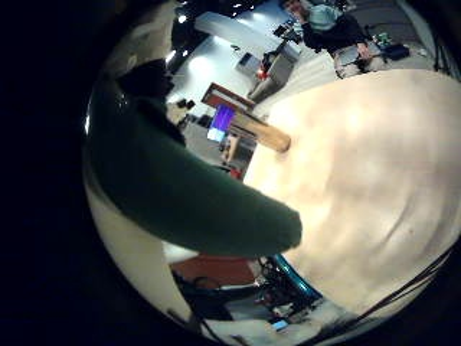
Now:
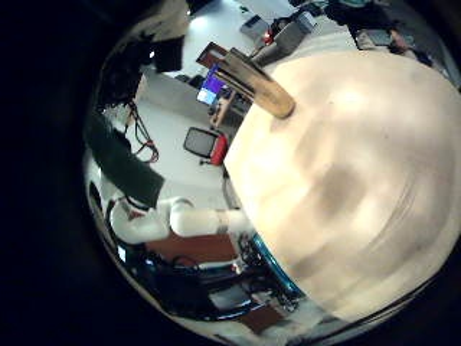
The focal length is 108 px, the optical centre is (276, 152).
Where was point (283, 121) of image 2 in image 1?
[284, 154]
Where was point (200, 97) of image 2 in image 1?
[210, 136]
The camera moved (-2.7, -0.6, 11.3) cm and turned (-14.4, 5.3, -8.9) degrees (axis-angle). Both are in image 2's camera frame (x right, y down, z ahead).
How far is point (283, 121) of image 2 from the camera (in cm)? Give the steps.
In image 1: (284, 154)
Lens distortion: small
Corrected for the turn = (284, 154) rotated by (14.4, -5.3, 8.9) degrees = (276, 127)
Shift in x = 276 - 283 = -7 px, too small to triangulate
Estimated depth: about 39.4 cm
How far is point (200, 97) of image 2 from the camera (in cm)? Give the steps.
In image 1: (210, 136)
Lens distortion: too large to triangulate
Estimated depth: about 159.0 cm
